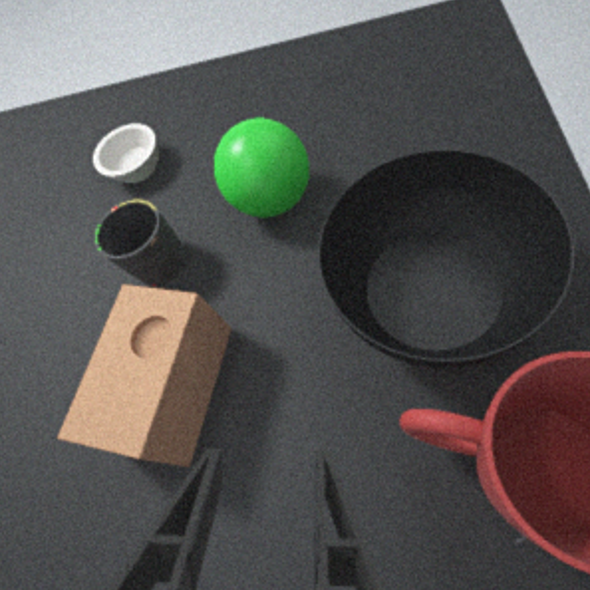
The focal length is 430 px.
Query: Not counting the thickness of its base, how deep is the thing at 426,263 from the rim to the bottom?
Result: 2.1 inches
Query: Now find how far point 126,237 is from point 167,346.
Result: 5.0 inches
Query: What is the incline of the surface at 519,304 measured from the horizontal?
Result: 56 degrees
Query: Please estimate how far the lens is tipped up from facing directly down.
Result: 29 degrees
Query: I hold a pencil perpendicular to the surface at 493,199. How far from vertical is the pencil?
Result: 69 degrees
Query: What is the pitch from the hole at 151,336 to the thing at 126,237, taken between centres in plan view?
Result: 3.6 inches
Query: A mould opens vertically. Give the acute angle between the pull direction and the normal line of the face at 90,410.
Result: 0 degrees
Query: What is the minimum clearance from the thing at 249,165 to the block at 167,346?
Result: 3.0 inches
